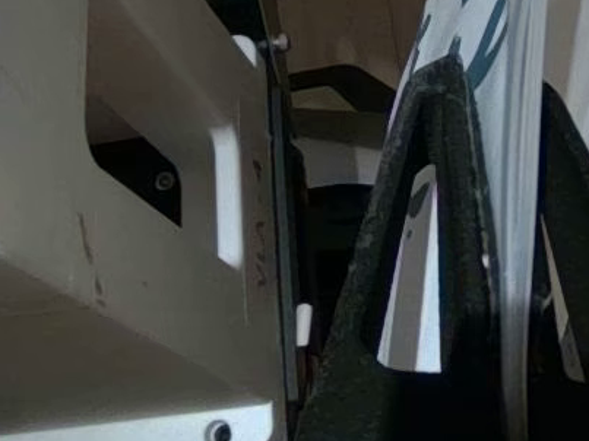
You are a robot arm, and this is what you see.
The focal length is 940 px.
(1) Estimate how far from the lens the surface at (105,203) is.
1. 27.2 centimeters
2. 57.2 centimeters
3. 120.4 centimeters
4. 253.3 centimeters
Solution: 1
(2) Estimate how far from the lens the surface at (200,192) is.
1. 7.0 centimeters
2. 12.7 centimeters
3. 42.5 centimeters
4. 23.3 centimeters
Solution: 3
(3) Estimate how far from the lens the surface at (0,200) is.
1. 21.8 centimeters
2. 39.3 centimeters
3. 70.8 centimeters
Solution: 1
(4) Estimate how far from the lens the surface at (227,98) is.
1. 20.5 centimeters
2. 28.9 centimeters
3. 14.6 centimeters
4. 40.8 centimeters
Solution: 4
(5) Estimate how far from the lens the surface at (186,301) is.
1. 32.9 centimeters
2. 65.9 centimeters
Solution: 1
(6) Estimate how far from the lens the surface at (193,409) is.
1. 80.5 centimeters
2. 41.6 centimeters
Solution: 2
